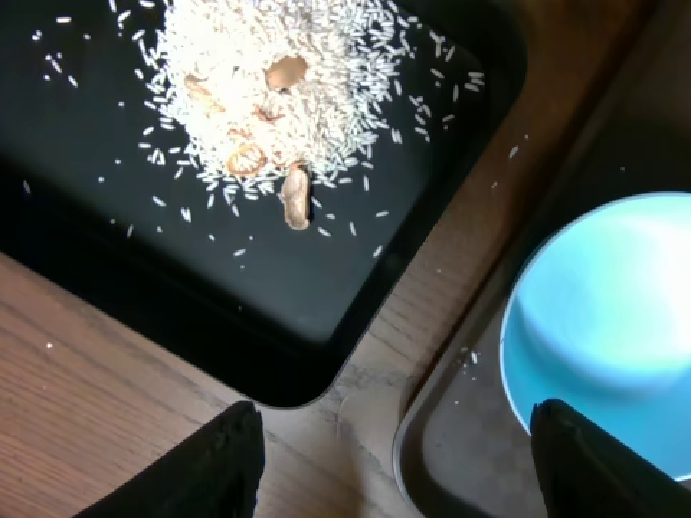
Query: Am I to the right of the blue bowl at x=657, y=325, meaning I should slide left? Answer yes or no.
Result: No
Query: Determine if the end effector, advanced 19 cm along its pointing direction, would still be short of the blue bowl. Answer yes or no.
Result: No
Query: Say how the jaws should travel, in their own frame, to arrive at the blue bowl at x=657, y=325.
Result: 12.8 cm right / 5.5 cm down / 11.7 cm forward
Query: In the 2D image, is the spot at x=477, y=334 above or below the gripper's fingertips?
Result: Above
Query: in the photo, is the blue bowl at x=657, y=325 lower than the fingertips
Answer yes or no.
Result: No
